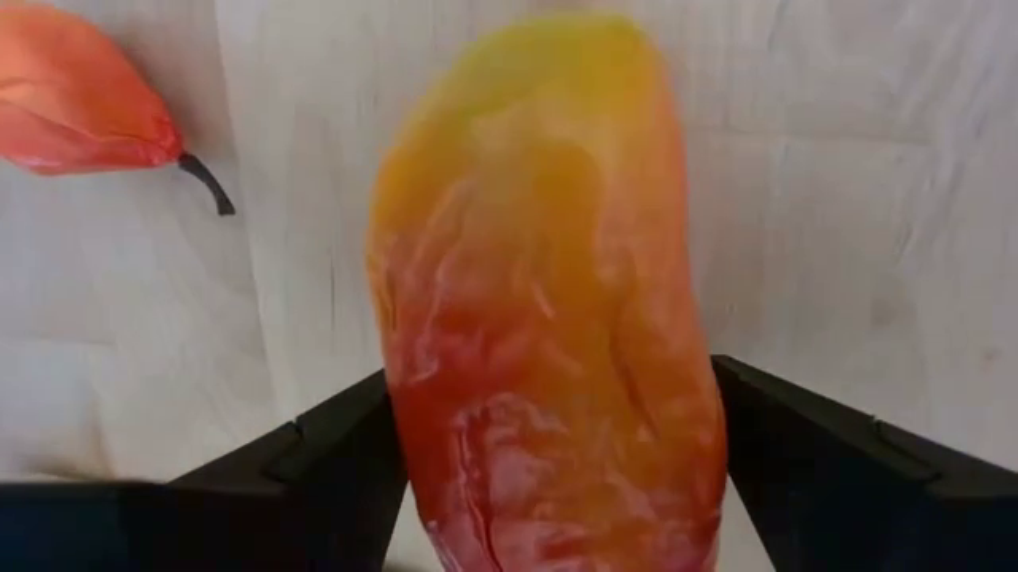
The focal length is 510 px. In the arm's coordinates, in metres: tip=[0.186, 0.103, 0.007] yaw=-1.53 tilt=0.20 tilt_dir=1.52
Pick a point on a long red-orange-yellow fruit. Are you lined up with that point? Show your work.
Long red-orange-yellow fruit: at (541, 302)
Where the gripper would land: (559, 376)
Gap right in the picture: about 0.000 m
Gap up in the picture: about 0.028 m
Picture right, in the arm's axes = (cos(yaw), sin(yaw)) = (cos(-1.53), sin(-1.53)) = (0.041, -0.999)
Picture up, in the arm's axes = (-sin(yaw), cos(yaw)) = (0.999, 0.041)
Move = gap right * picture right + gap up * picture up = 0.000 * (0.041, -0.999) + 0.028 * (0.999, 0.041) = (0.028, 0.001) m
Target = tip + move = (0.186, 0.103) + (0.028, 0.001) = (0.214, 0.104) m
Length of the move = sqrt(0.028^2 + 0.001^2) = 0.028 m
Lined up (within 0.02 m)? 0.028 >= 0.02, so no
